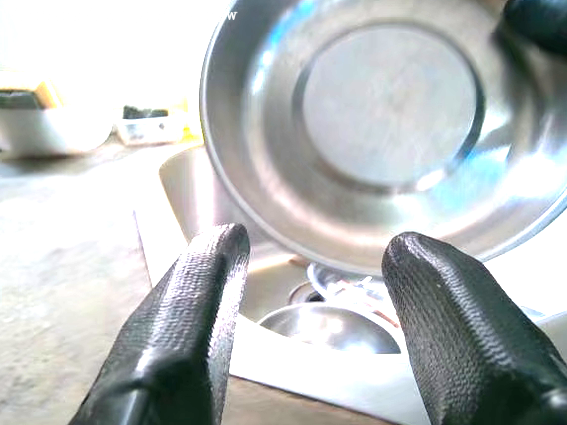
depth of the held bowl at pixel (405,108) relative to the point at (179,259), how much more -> 10.2 centimetres
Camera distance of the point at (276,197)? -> 18.8 centimetres
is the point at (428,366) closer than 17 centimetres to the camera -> Yes
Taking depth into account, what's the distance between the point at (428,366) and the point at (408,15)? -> 15.4 centimetres
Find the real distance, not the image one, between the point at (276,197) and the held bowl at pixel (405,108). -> 7.1 centimetres
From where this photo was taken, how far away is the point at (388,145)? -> 18.2 centimetres
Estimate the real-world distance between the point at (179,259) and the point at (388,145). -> 13.2 centimetres
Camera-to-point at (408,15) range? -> 17.3 centimetres
